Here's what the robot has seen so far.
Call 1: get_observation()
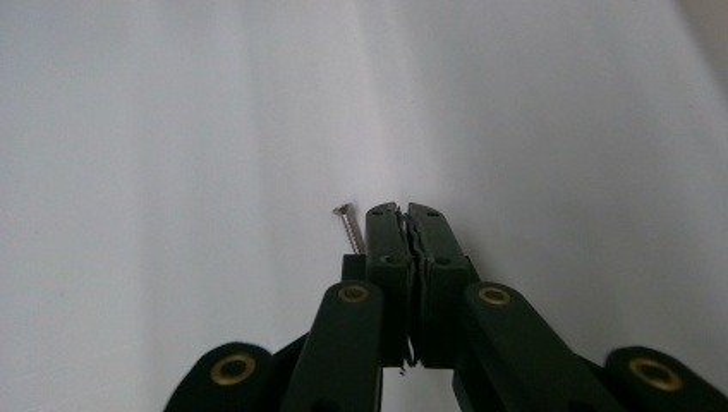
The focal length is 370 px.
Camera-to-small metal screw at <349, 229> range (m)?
0.125 meters.
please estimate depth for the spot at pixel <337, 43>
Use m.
0.147 meters.
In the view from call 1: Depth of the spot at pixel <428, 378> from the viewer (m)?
0.108 meters.
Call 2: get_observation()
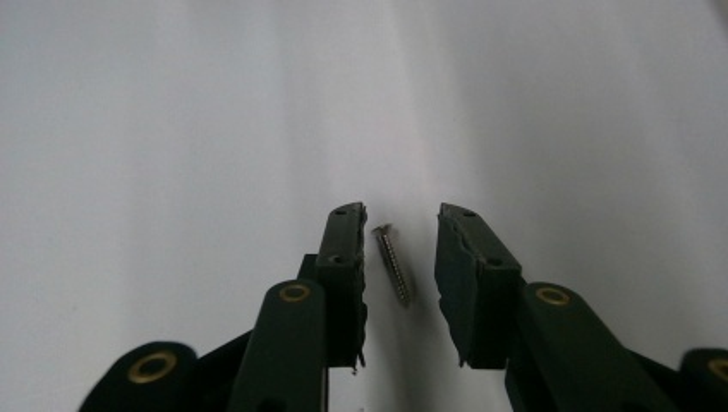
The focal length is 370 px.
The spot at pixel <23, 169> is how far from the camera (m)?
0.141 meters.
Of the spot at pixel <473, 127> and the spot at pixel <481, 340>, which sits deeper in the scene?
The spot at pixel <473, 127>.
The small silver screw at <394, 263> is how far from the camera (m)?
0.116 meters.
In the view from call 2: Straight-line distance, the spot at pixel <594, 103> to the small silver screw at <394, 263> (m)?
0.086 meters.
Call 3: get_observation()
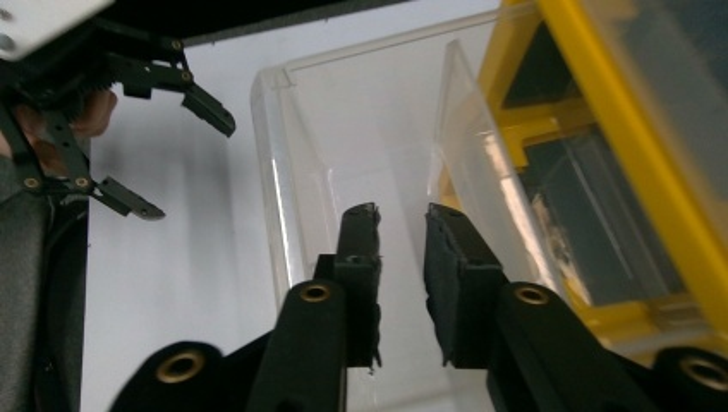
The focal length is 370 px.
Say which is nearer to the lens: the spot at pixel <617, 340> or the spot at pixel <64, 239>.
The spot at pixel <617, 340>.
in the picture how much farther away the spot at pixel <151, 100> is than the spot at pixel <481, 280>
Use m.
0.315 meters.
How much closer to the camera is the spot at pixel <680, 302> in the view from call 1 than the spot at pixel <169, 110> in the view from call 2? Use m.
0.036 meters.
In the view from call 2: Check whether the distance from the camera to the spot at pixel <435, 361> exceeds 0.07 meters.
Yes.
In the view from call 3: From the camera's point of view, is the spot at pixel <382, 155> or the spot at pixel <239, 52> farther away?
The spot at pixel <239, 52>.
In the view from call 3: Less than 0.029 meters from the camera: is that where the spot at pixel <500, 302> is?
No.
